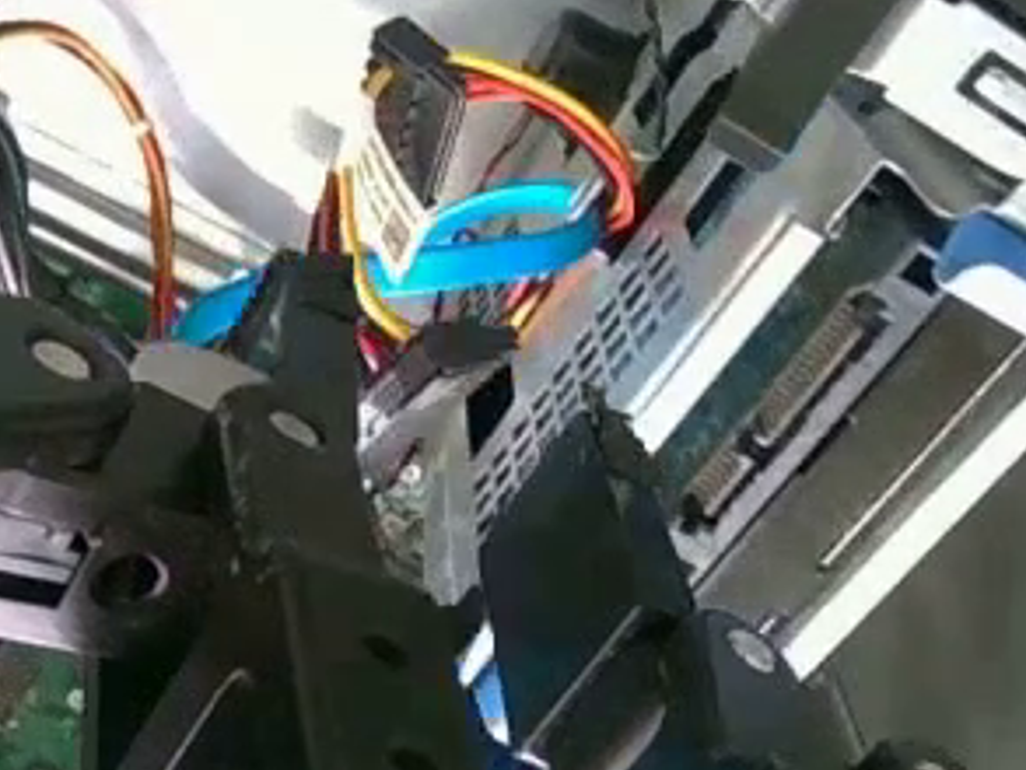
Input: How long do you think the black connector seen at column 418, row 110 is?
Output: 2.5 cm
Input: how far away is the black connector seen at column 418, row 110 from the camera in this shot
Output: 19.2 cm
